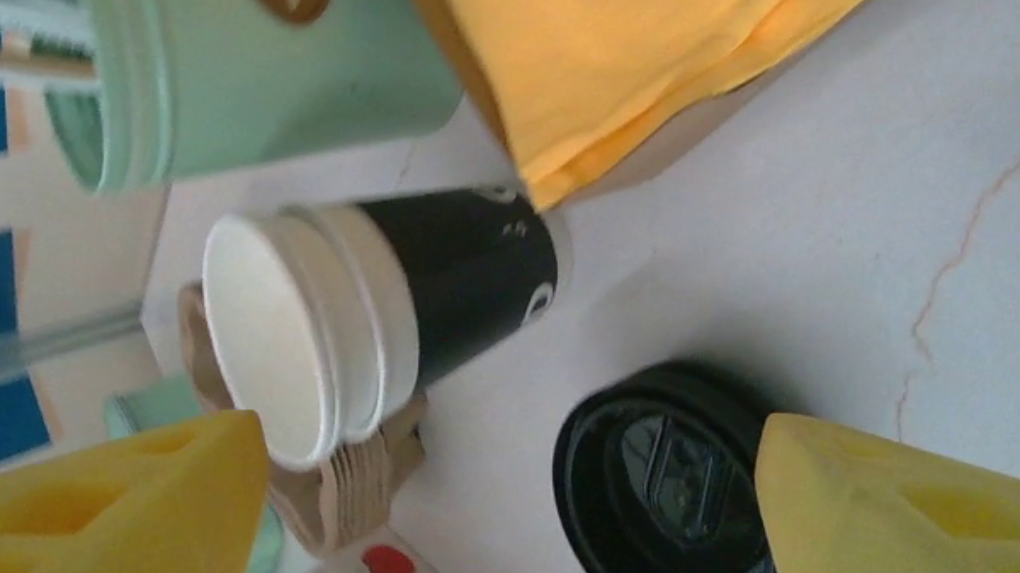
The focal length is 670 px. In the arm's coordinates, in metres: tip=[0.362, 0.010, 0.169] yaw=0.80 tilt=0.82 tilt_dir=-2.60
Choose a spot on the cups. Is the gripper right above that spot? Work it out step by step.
Cups: at (388, 308)
Going straight down, the gripper lands at: (884, 221)
Gap right in the picture ≈ -0.109 m
Gap up in the picture ≈ -0.032 m
Picture right, in the arm's axes = (cos(yaw), sin(yaw)) = (cos(0.80), sin(0.80)) = (0.697, 0.717)
Picture up, in the arm's axes = (-sin(yaw), cos(yaw)) = (-0.717, 0.697)
Move = gap right · picture right + gap up · picture up = -0.109 · (0.697, 0.717) + (-0.032) · (-0.717, 0.697) = (-0.053, -0.100) m
New position = tip + move = (0.362, 0.010) + (-0.053, -0.100) = (0.309, -0.090) m
Length of the move = √((-0.053)² + (-0.100)²) = 0.113 m
Lined up (within 0.02 m)? 0.113 ≥ 0.02, so no
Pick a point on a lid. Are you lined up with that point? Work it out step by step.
Lid: at (668, 487)
Going straight down, the gripper lands at: (884, 221)
Gap right in the picture ≈ -0.046 m
Gap up in the picture ≈ -0.105 m
Picture right, in the arm's axes = (cos(yaw), sin(yaw)) = (cos(0.80), sin(0.80)) = (0.697, 0.717)
Picture up, in the arm's axes = (-sin(yaw), cos(yaw)) = (-0.717, 0.697)
Move = gap right · picture right + gap up · picture up = -0.046 · (0.697, 0.717) + (-0.105) · (-0.717, 0.697) = (0.043, -0.106) m
New position = tip + move = (0.362, 0.010) + (0.043, -0.106) = (0.405, -0.096) m
Length of the move = √(0.043² + (-0.106)²) = 0.114 m
Lined up (within 0.02 m)? 0.114 ≥ 0.02, so no
